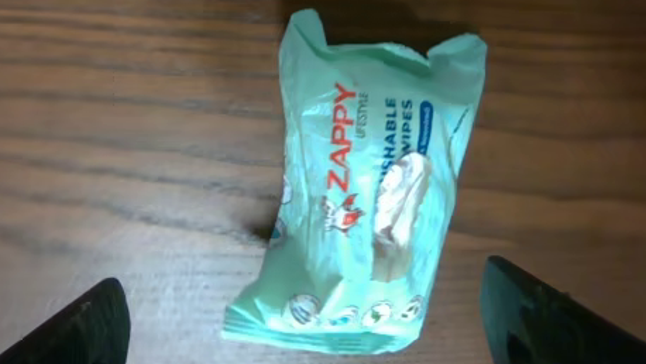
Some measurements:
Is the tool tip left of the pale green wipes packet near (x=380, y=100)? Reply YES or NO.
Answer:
YES
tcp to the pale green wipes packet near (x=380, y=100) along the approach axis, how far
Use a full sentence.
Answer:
Measured along the approach axis, the fingertips are short of the pale green wipes packet near (x=380, y=100) by 5.9 centimetres.
